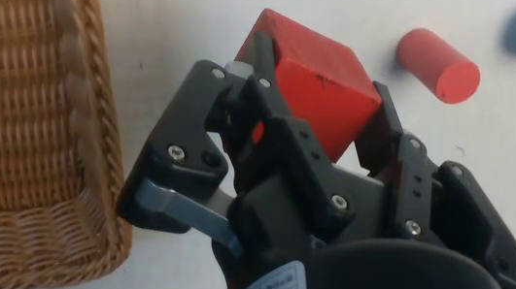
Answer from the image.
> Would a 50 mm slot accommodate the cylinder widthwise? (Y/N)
Y
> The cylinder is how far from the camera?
364 mm
